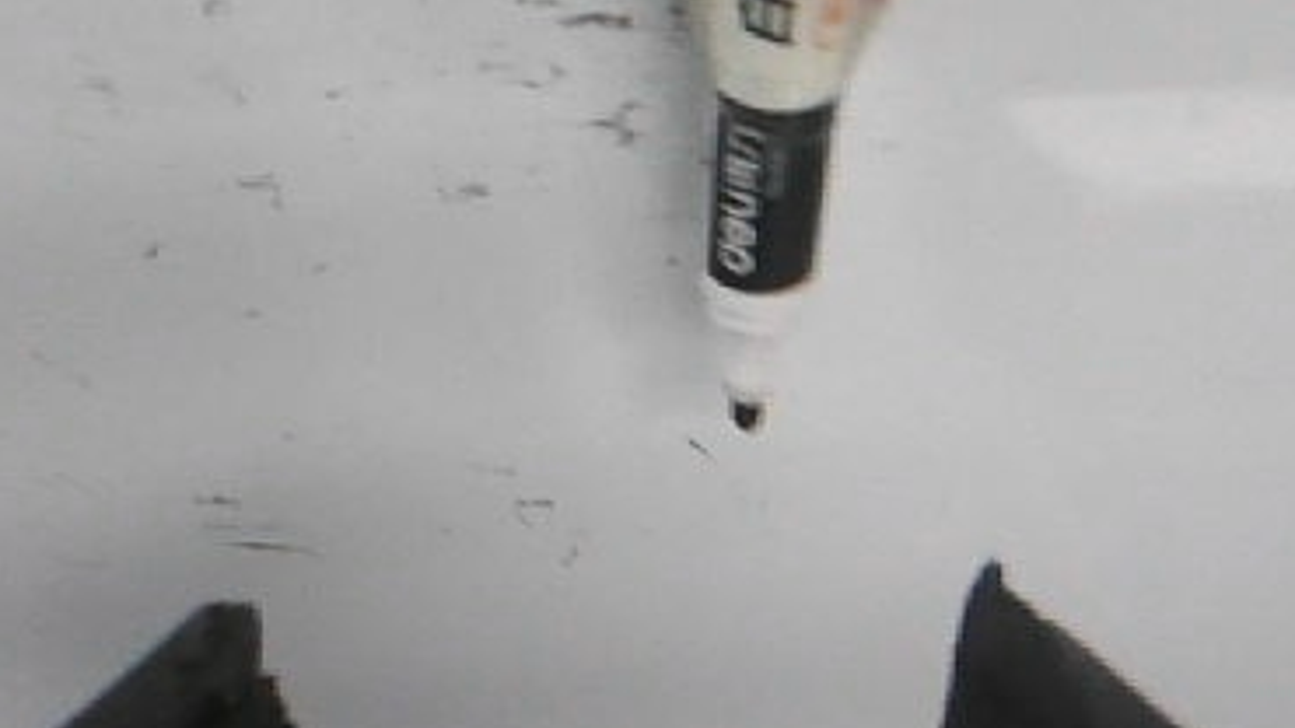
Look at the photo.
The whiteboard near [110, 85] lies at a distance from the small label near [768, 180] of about 9 centimetres.
